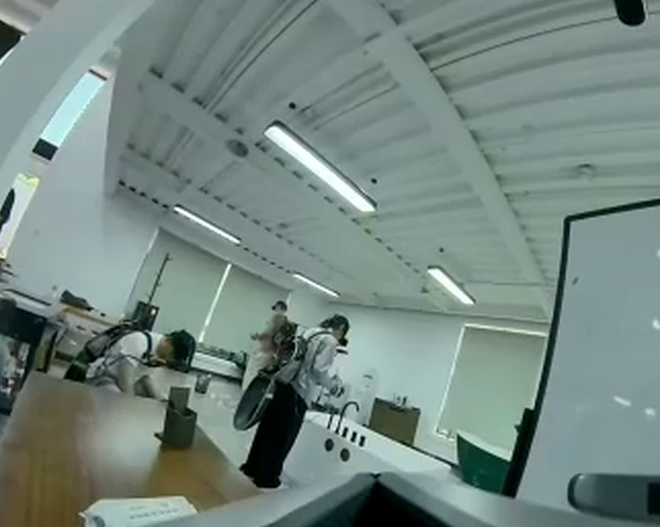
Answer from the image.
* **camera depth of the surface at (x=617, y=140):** 1.49 meters.
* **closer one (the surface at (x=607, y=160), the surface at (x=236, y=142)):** The surface at (x=607, y=160).
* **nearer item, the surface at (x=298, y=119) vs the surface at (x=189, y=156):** The surface at (x=298, y=119).
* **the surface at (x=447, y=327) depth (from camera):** 4.73 meters.
